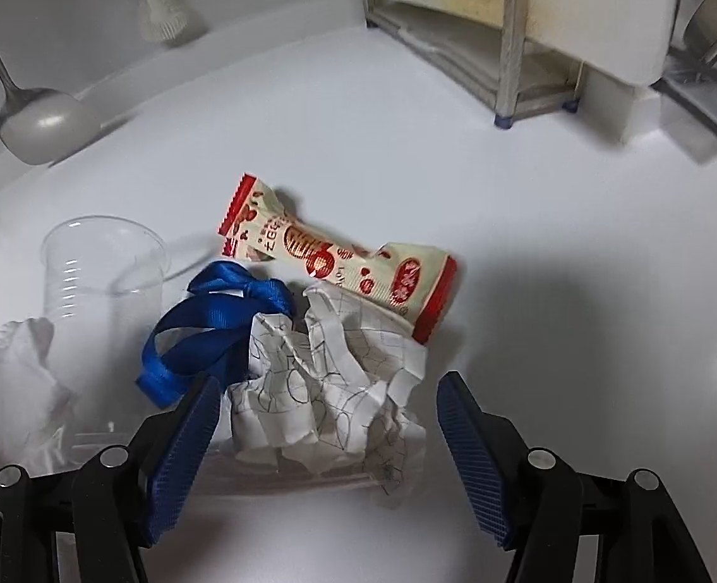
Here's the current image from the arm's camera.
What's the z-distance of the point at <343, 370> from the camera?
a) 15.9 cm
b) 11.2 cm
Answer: b
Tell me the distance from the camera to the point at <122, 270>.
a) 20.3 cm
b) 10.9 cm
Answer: a
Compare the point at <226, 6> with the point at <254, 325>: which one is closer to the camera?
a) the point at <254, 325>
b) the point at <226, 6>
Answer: a
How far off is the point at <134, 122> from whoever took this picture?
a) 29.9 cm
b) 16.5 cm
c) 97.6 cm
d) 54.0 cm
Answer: a
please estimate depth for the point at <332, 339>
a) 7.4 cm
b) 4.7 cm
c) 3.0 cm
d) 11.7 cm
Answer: d
